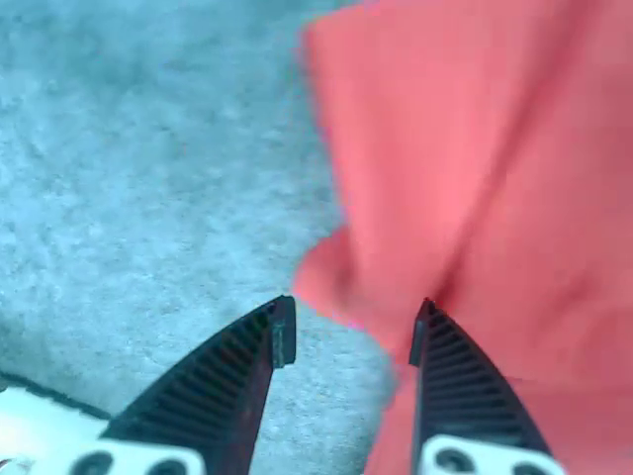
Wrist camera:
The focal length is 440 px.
* **measured depth of pixel (x=193, y=345):** 20 cm
* **camera-to-pixel (x=232, y=36) distance:** 13 cm
* **farther of pixel (x=325, y=356) and pixel (x=498, y=417):** Pixel (x=325, y=356)
* **pixel (x=16, y=155) distance from viewpoint:** 16 cm
